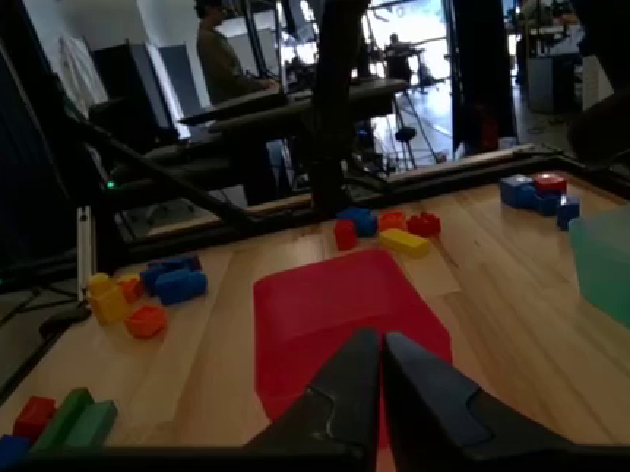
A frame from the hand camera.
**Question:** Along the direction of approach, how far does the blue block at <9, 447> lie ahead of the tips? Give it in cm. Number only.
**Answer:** 18.1

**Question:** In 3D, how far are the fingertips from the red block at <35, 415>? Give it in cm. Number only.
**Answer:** 38.7

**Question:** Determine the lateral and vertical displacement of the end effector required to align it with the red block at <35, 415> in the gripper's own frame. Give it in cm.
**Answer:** 25.7 to the left and 19.1 down

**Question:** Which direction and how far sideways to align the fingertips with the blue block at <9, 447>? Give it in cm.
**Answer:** 25.4 to the left

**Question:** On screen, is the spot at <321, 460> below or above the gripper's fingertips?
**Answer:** below

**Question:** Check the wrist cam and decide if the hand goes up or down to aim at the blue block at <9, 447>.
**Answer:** down

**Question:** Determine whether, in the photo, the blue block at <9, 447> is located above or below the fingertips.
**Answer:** below

